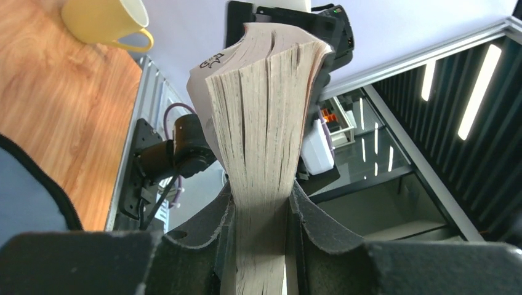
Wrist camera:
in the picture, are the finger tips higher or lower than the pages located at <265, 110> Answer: lower
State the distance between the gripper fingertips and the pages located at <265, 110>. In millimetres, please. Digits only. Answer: 71
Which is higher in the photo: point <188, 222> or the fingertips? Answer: the fingertips
